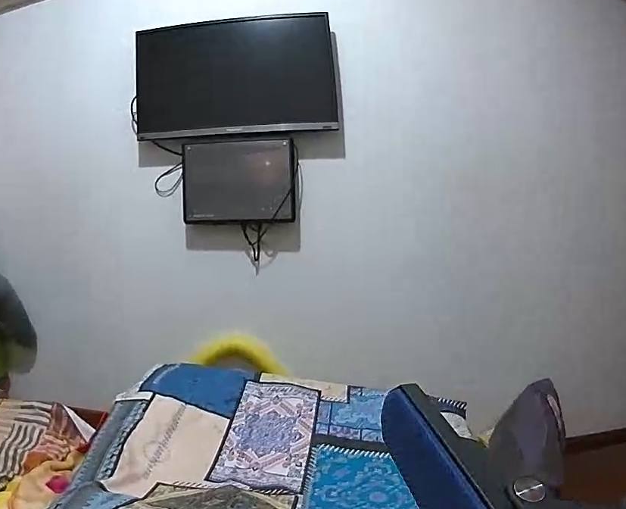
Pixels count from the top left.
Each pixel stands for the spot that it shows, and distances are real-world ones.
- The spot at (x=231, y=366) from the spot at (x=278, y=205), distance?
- 2.0ft
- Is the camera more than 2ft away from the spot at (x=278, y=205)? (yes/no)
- Yes
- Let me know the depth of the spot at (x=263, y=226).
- 5.5ft
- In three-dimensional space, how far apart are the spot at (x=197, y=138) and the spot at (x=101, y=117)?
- 1.4ft
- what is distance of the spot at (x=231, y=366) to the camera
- 5.6ft
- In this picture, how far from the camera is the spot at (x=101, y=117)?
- 5.4ft
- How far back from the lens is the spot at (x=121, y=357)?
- 5.6ft
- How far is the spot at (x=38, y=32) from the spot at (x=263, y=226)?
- 4.3ft
